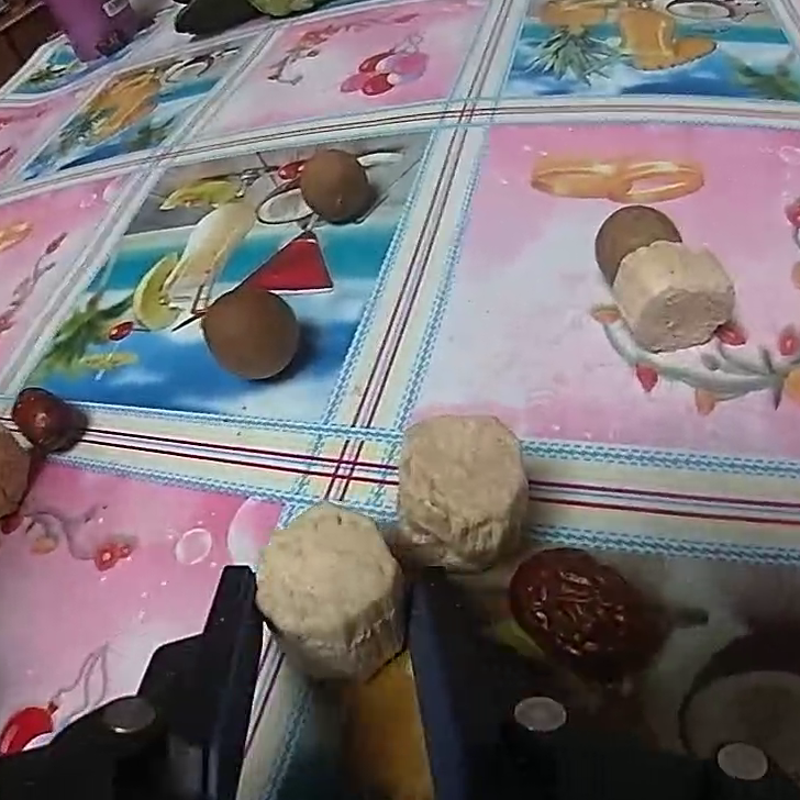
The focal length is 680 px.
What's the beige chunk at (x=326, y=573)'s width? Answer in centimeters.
2.3
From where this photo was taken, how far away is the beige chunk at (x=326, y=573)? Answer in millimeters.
109
